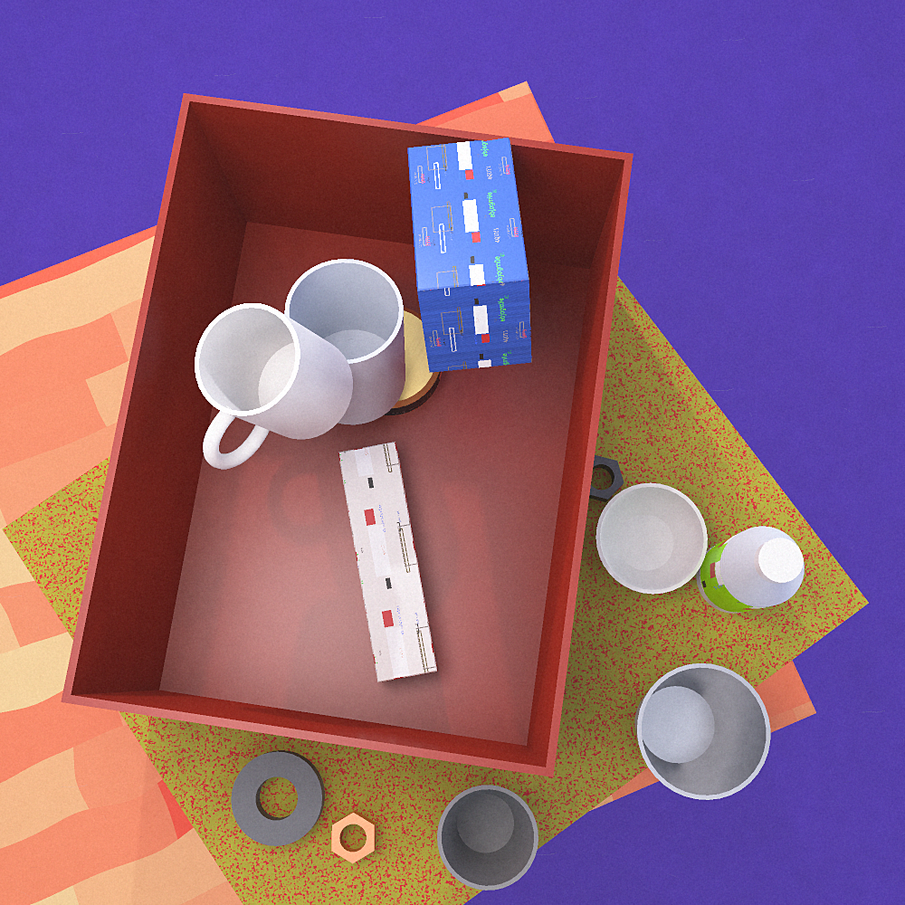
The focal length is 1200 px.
Depth of the cup at pixel 703,731 from the viewer? Round it.
0.93 m.

Can you tell how far pixel 164,514 is from the camera? Round it.
0.88 m.

How far into the scene is the mug at pixel 357,328, counting from the camera? Round it.
0.95 m.

